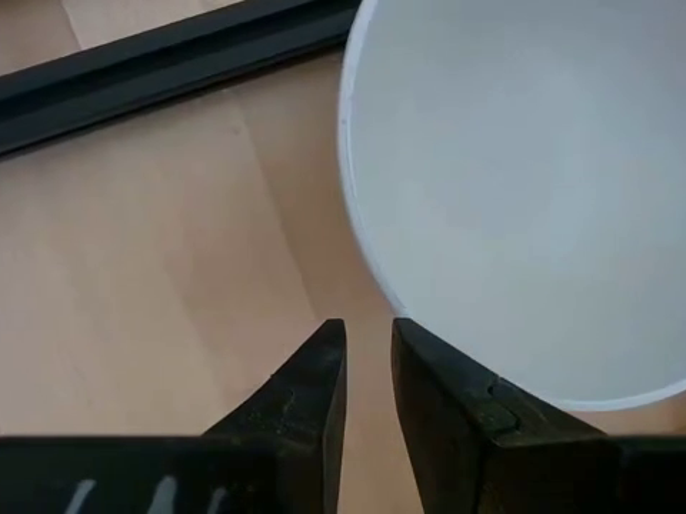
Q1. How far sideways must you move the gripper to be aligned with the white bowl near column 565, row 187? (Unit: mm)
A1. 84 millimeters right.

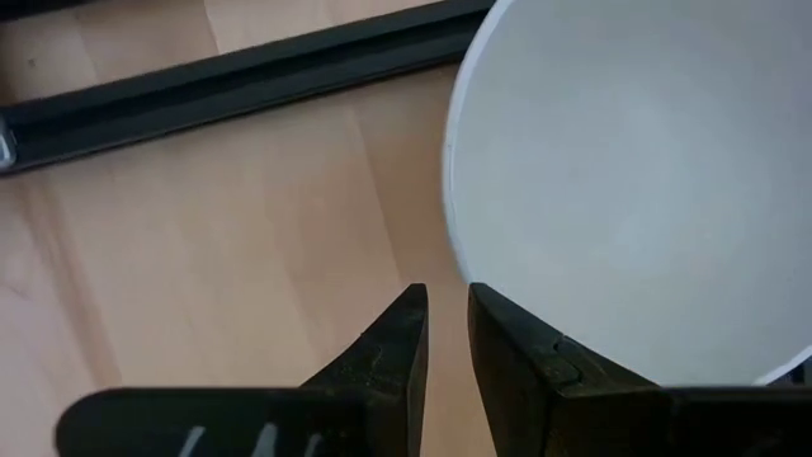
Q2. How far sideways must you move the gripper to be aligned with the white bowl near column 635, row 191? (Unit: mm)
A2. 88 millimeters right.

